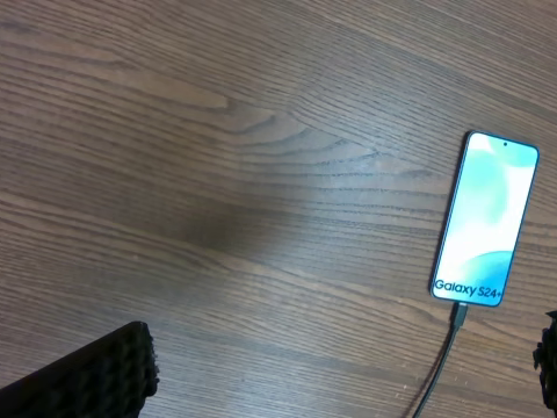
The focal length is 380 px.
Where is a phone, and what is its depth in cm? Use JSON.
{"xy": [489, 203], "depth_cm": 34.3}
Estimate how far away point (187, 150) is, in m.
0.303
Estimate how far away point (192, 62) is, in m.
0.296
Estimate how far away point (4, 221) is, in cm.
28.6
